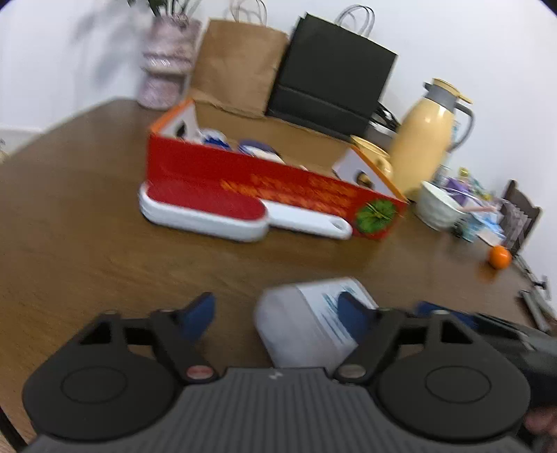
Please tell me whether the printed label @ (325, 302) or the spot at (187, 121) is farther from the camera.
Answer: the spot at (187, 121)
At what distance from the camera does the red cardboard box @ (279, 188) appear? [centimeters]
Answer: 28.1 centimeters
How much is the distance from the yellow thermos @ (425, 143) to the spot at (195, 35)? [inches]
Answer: 23.3 inches
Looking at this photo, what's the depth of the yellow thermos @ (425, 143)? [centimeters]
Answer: 50.1 centimeters
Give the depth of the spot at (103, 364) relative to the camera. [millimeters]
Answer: 53 millimeters
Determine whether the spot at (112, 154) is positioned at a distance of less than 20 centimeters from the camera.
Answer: no
